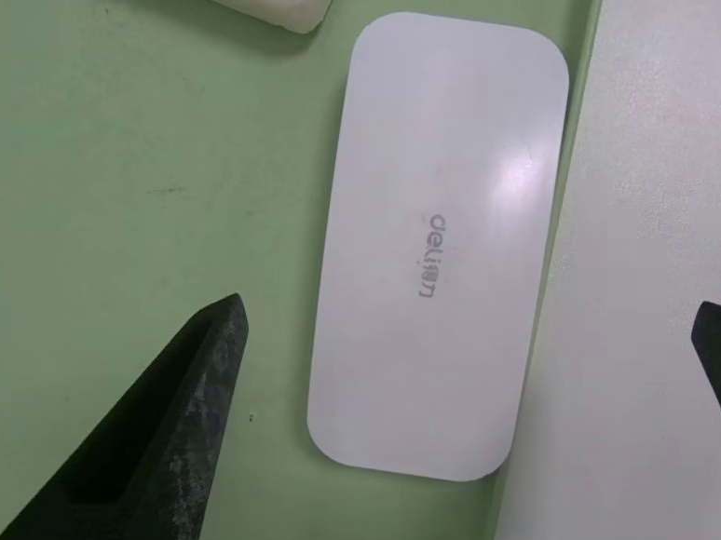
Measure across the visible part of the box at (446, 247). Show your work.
Actual span ≈ 6.0 cm
Edges: (326, 230), (543, 262)
Span in pixels = √((543 − 326)² + (262 − 230)²) = 219 px
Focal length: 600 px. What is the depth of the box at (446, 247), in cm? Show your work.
Depth = focal length × actual span ÷ span in pixels = 600 × 6.0 ÷ 219 = 16.4 cm
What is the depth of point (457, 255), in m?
0.16
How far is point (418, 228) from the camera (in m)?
0.16
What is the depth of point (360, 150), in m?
0.16
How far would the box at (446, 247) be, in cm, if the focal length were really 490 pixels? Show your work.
Depth = focal length × actual span ÷ span in pixels = 490 × 6.0 ÷ 219 = 13.4 cm
